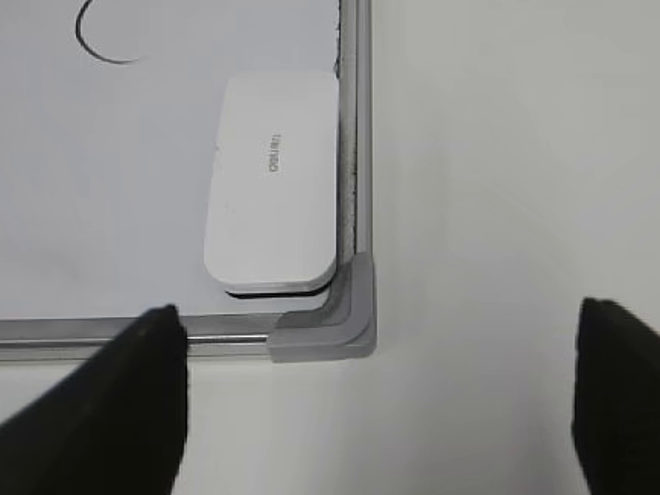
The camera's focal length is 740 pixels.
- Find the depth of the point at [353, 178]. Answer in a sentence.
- From the lens, the point at [353, 178] is about 38.7 centimeters away.
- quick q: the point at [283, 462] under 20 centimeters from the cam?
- no
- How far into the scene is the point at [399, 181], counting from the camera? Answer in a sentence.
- Relative to the camera, the point at [399, 181] sits at a depth of 39.2 centimeters.
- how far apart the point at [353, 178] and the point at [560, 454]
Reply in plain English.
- Straight-line distance, the point at [353, 178] to the point at [560, 454]: 16.6 centimeters.
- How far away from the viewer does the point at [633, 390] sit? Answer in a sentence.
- The photo places the point at [633, 390] at a depth of 9.6 centimeters.
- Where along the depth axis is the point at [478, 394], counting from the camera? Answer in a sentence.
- Relative to the camera, the point at [478, 394] sits at a depth of 33.0 centimeters.
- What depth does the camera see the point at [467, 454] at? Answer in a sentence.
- From where the picture was taken, the point at [467, 454] is about 31.8 centimeters away.
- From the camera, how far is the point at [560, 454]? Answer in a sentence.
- From the viewpoint of this photo, the point at [560, 454] is 31.3 centimeters away.
